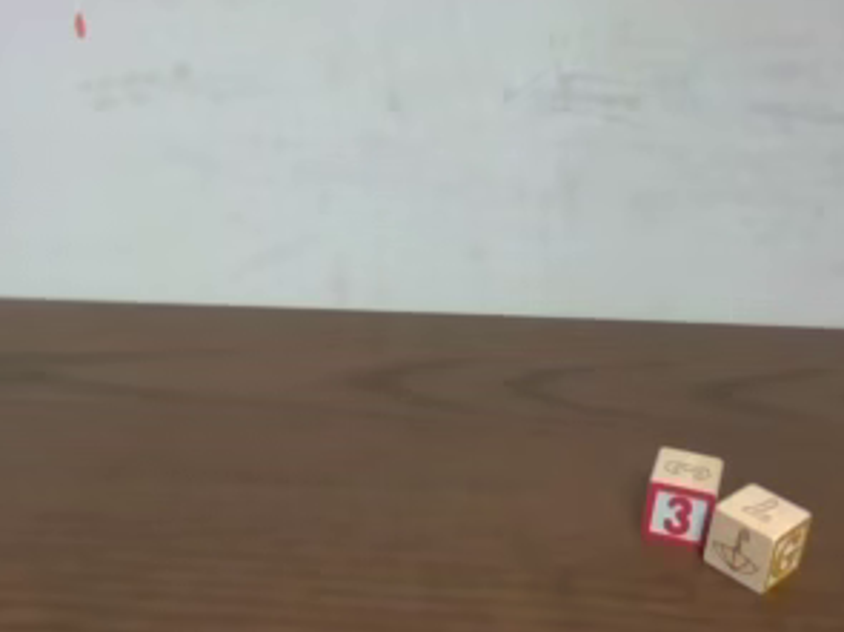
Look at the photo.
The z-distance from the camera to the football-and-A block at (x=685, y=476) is 40 centimeters.
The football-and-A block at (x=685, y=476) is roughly 3 centimeters across.
